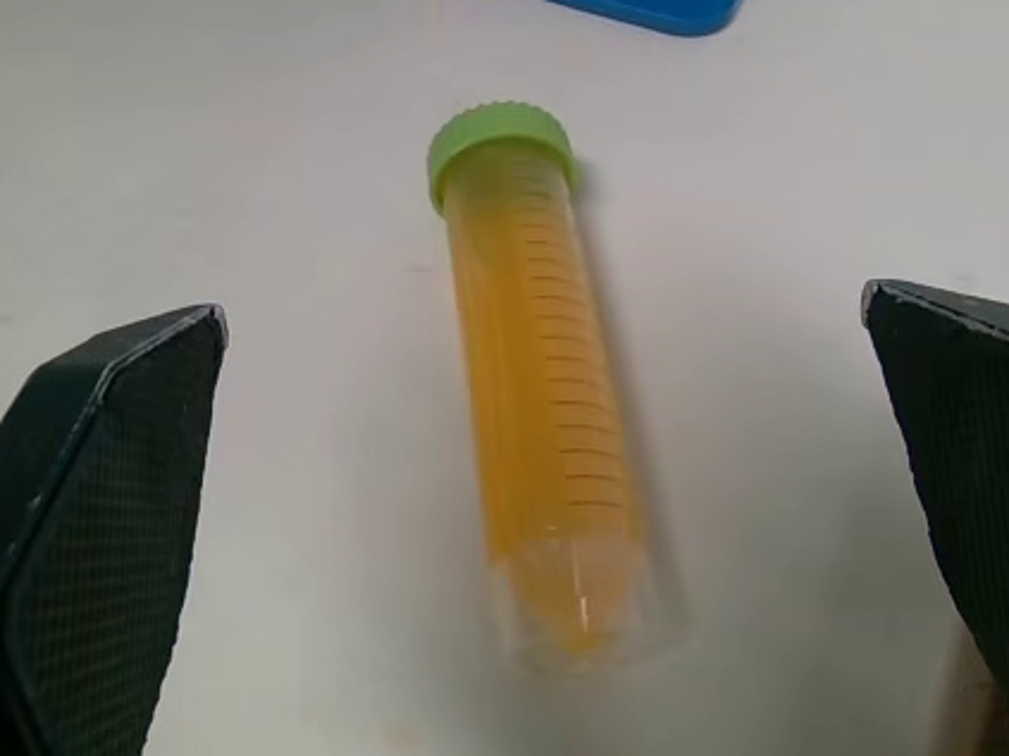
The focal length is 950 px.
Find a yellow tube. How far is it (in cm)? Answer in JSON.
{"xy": [542, 375], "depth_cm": 17.5}
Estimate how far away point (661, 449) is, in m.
0.183
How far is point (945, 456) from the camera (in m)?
0.085
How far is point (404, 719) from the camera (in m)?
0.157
